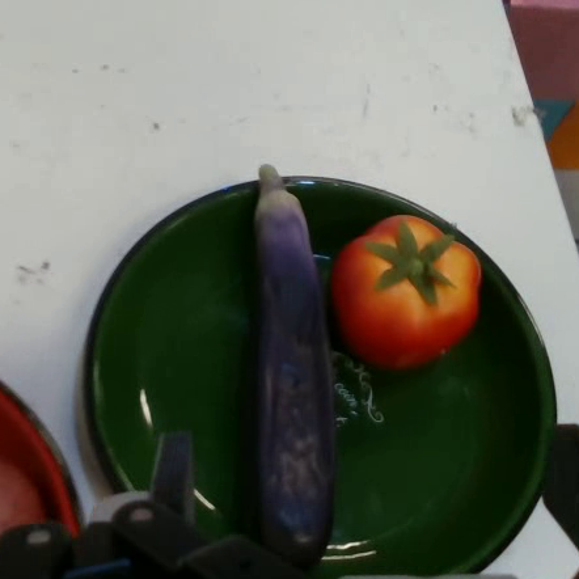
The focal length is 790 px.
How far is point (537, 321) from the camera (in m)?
0.438
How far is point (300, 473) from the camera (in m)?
0.342
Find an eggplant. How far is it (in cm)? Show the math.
Location: (295, 406)
Opposite edges: (257, 366), (330, 365)
Size in the image = sqrt((330 - 257)^2 + (366 - 365)^2) = 73 px
Actual size ≈ 3.4 cm
Depth = focal length * actual size / size in the image = 790 * 3.4 / 73 = 36.8 cm
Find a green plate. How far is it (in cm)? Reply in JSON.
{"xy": [444, 442], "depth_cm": 39.7}
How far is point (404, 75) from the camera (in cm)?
52.3
